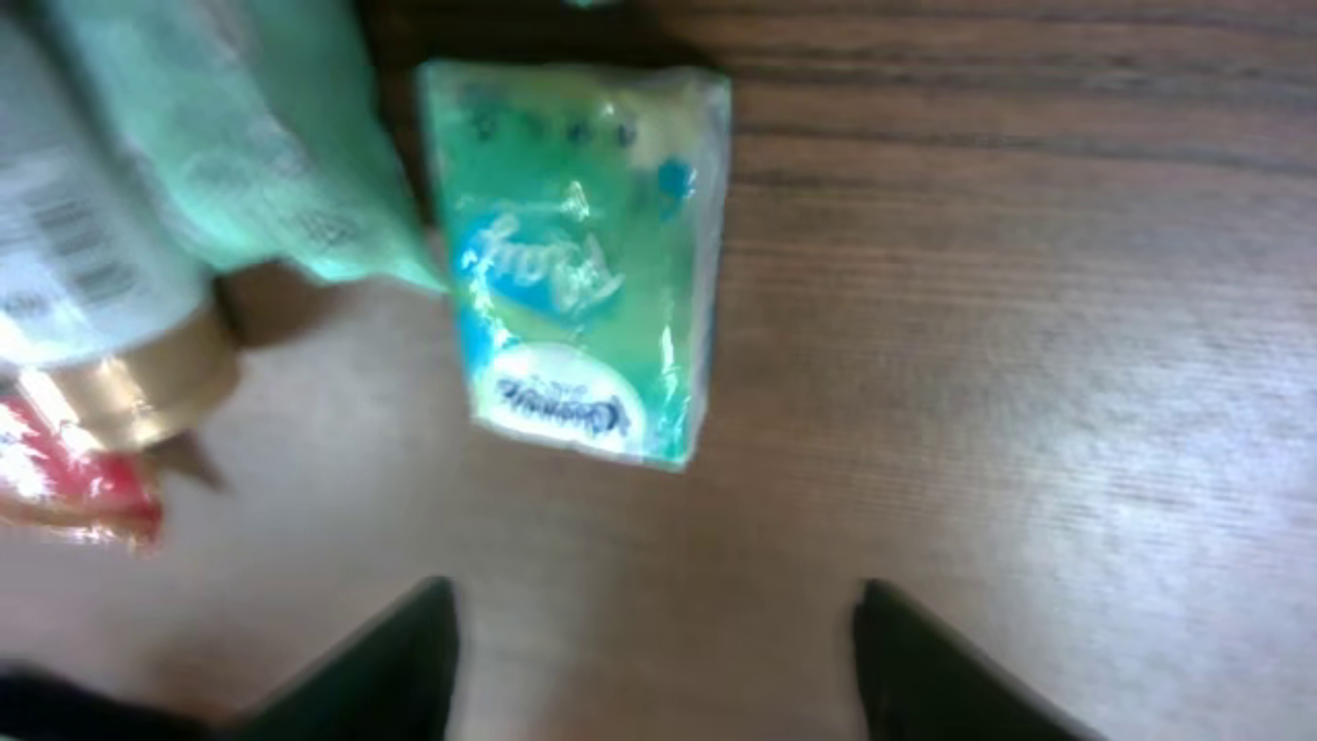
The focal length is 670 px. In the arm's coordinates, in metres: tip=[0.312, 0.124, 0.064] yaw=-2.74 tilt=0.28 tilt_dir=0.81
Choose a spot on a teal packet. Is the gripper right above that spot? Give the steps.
Teal packet: pixel (579, 153)
Spot straight below the gripper: (736, 359)
Gap right in the image ≈ -0.025 m
Gap up in the image ≈ 0.052 m
Image right, in the arm's axes = (cos(yaw), sin(yaw)) = (cos(-2.74), sin(-2.74)) = (-0.920, -0.391)
Image up, in the arm's axes = (-sin(yaw), cos(yaw)) = (0.391, -0.920)
Move = gap right × image right + gap up × image up = -0.025 × (-0.920, -0.391) + 0.052 × (0.391, -0.920) = (0.043, -0.038) m
New position = tip + move = (0.312, 0.124) + (0.043, -0.038) = (0.355, 0.086) m
Distance to move = √(0.043² + (-0.038)²) = 0.057 m
Lined up (within 0.02 m)? 0.057 ≥ 0.02, so no
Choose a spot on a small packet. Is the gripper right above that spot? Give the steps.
Small packet: pixel (75, 492)
Spot straight below the gripper: (736, 359)
Gap right in the image ≈ -0.213 m
Gap up in the image ≈ -0.072 m
Image right, in the arm's axes = (cos(yaw), sin(yaw)) = (cos(-2.74), sin(-2.74)) = (-0.920, -0.391)
Image up, in the arm's axes = (-sin(yaw), cos(yaw)) = (0.391, -0.920)
Move = gap right × image right + gap up × image up = -0.213 × (-0.920, -0.391) + (-0.072) × (0.391, -0.920) = (0.168, 0.150) m
New position = tip + move = (0.312, 0.124) + (0.168, 0.150) = (0.480, 0.274) m
Distance to move = √(0.168² + 0.150²) = 0.225 m
Lined up (within 0.02 m)? 0.225 ≥ 0.02, so no
